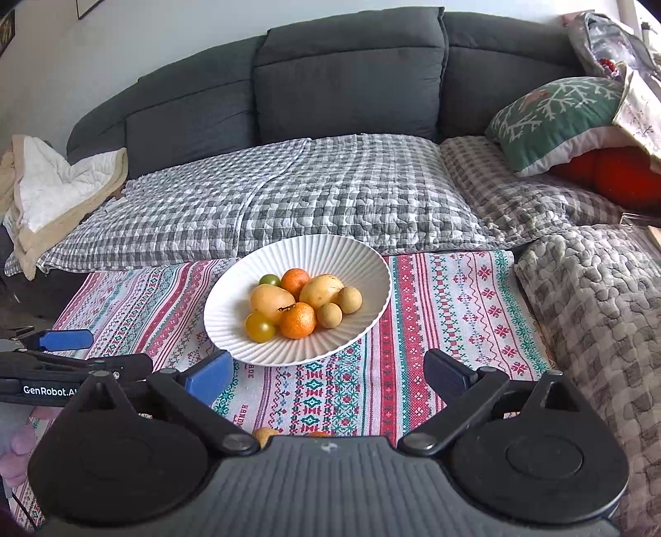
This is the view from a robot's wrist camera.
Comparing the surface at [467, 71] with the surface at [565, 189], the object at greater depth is the surface at [467, 71].
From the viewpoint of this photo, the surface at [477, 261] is 33.2 cm away.
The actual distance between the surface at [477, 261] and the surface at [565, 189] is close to 20.8 cm.
